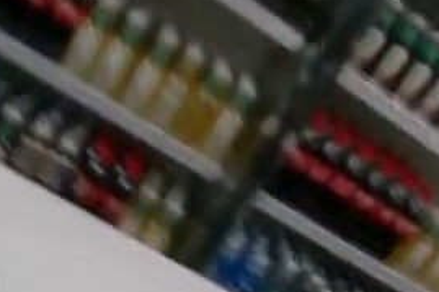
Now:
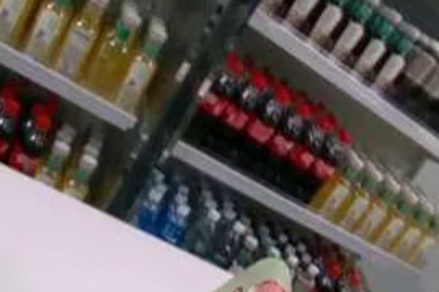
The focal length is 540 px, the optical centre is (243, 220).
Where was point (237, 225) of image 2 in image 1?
[313, 278]
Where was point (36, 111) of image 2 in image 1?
[128, 158]
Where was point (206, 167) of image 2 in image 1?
[286, 218]
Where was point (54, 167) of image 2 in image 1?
[140, 211]
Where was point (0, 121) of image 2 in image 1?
[95, 166]
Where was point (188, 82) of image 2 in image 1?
[273, 135]
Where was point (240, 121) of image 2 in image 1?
[323, 175]
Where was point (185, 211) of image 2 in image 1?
[263, 261]
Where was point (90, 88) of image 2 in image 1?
[179, 138]
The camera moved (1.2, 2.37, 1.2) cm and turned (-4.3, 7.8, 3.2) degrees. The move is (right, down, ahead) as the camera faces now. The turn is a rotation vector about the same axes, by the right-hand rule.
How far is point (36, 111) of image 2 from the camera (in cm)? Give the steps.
In image 1: (128, 158)
Lens distortion: small
Without the rotation = (128, 158) rotated by (4.3, -7.8, -3.2) degrees = (42, 122)
Parallax in y = 122 - 111 = 11 px
Pixels from centre = 122 - 220 = -98 px
Depth = (focal length * move down - pixels from centre * move ahead) / parallax = (540 * 2.37 - (-98) * 1.2) / 11 = (1279.8 - (-117.6)) / 11 = 1397.4 / 11 = 127.0 cm
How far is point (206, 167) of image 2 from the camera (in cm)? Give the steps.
In image 1: (286, 218)
Lens distortion: small
Without the rotation = (286, 218) rotated by (4.3, -7.8, -3.2) degrees = (211, 177)
Parallax in y = 177 - 167 = 10 px
Pixels from centre = 177 - 220 = -43 px
Depth = (focal length * move down - pixels from centre * move ahead) / parallax = (540 * 2.37 - (-43) * 1.2) / 10 = (1279.8 - (-51.6)) / 10 = 1331.4 / 10 = 133.1 cm
